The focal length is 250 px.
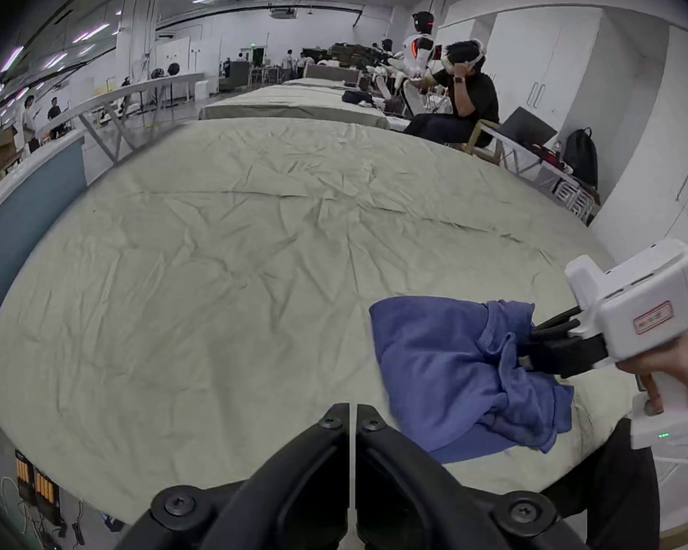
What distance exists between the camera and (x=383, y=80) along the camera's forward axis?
11.443 ft

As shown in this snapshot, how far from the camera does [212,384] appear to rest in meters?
0.190

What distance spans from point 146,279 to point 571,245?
1049 millimetres

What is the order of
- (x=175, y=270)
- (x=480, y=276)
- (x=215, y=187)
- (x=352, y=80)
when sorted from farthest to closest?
(x=352, y=80)
(x=215, y=187)
(x=480, y=276)
(x=175, y=270)

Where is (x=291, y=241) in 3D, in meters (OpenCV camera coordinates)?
(-0.073, -0.047, 0.337)

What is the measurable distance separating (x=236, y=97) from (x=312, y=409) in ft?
6.542

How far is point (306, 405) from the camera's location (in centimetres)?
19.4

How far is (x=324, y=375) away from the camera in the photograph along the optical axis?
216mm

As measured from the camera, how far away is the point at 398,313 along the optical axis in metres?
0.242

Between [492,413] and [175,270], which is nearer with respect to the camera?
[492,413]

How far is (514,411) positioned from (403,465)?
190mm

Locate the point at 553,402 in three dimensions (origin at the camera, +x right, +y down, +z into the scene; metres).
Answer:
(0.226, 0.134, 0.177)

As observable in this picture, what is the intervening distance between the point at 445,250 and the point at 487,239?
14.0cm

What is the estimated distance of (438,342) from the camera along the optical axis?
0.215 m

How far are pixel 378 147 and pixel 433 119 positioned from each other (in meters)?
1.086

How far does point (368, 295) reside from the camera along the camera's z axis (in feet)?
0.961

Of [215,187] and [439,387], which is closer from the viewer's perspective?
[439,387]

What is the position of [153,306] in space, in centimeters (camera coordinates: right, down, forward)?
(-22.0, 3.1, 23.0)

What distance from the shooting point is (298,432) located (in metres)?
0.176

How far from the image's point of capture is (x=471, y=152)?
144.2 centimetres

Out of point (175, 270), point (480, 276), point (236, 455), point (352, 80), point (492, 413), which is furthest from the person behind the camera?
point (352, 80)

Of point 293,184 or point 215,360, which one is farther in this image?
point 293,184

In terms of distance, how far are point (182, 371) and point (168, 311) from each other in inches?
3.02
